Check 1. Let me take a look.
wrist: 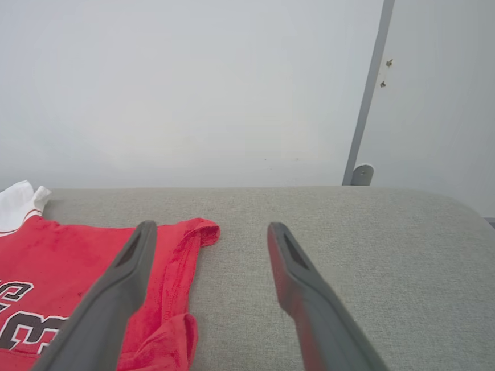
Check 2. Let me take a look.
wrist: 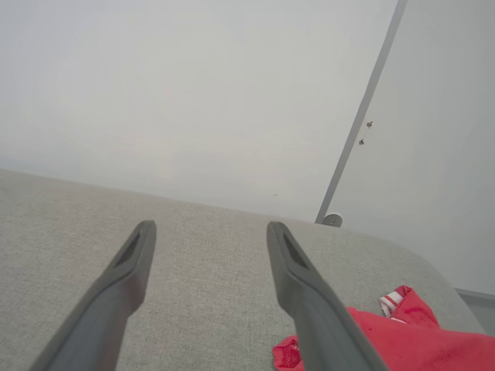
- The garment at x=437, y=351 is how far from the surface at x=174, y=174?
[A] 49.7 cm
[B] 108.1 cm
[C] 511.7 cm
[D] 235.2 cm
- A
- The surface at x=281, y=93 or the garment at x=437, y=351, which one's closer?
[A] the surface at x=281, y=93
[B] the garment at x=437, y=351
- B
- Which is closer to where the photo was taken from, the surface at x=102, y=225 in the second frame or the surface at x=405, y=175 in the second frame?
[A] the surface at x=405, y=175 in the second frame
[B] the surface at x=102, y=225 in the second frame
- B
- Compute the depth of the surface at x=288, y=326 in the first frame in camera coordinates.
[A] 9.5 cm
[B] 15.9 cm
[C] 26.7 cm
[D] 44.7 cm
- C
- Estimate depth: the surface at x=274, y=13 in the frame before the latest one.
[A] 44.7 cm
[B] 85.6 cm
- A
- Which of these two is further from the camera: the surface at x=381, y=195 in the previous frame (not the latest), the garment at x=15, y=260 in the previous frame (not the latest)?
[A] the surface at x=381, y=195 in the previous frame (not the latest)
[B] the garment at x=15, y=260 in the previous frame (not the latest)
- A
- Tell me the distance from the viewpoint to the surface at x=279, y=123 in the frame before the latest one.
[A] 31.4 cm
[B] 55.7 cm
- B
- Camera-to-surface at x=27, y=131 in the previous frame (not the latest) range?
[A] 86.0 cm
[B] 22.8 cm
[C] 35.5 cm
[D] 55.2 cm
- D
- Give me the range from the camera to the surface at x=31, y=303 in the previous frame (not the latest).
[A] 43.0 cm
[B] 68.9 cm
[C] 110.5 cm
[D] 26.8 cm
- D
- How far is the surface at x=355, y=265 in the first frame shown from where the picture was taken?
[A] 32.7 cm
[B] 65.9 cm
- A
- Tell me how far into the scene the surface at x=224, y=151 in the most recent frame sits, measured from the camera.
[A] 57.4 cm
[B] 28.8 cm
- A
